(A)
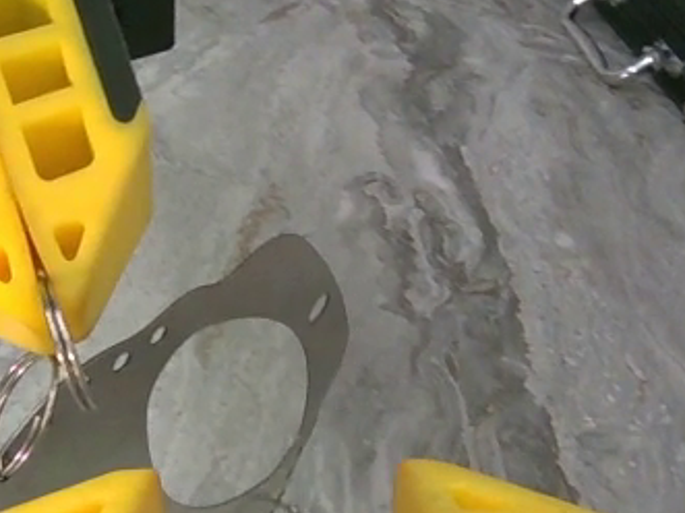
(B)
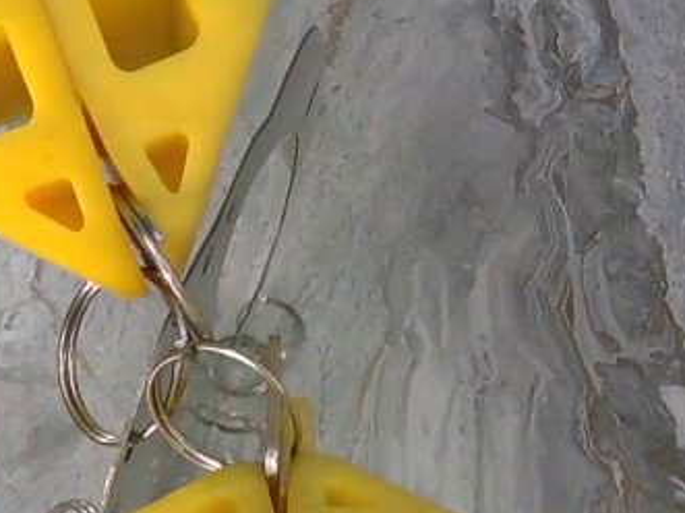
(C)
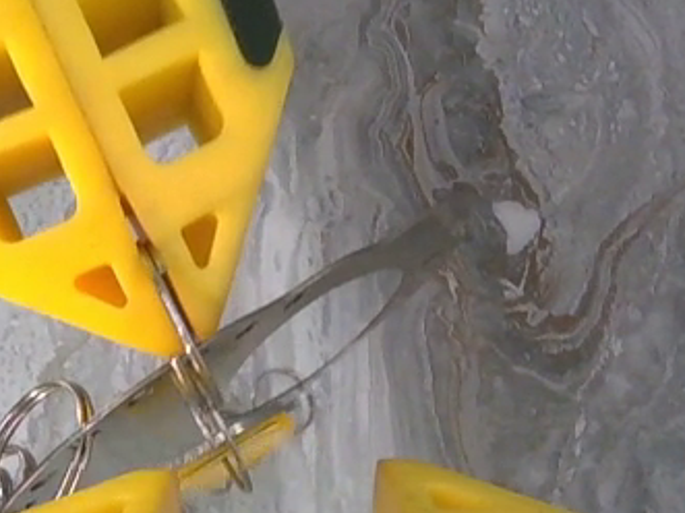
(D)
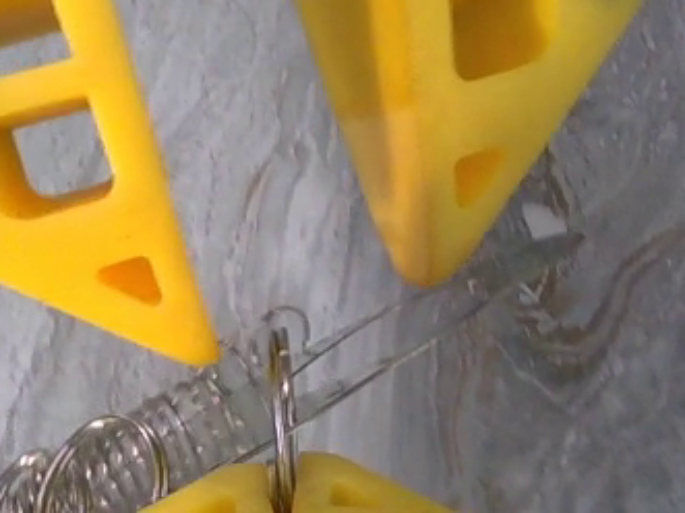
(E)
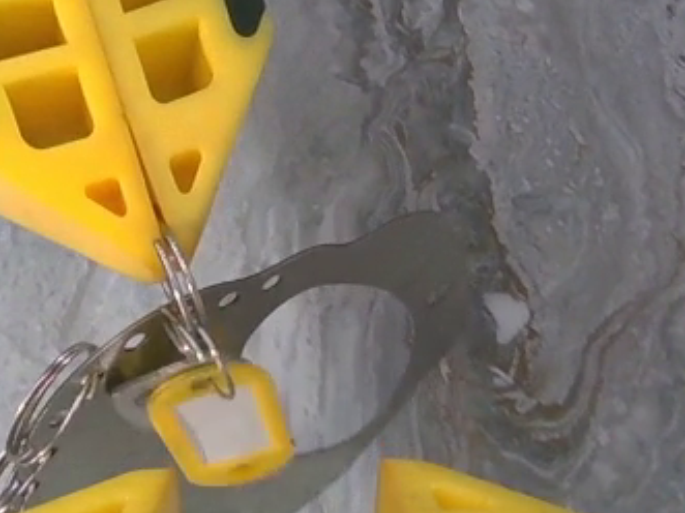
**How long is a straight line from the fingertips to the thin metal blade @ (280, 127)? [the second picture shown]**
8.9 inches.

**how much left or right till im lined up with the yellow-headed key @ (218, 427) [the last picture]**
Left by 0.4 inches.

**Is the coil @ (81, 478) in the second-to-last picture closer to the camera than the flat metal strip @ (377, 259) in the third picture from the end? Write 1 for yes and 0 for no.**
1

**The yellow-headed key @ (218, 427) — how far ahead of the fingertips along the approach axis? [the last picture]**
1.2 inches.

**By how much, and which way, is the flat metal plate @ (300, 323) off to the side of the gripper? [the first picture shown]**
Right by 0.5 inches.

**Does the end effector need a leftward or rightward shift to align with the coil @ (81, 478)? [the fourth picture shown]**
Left.

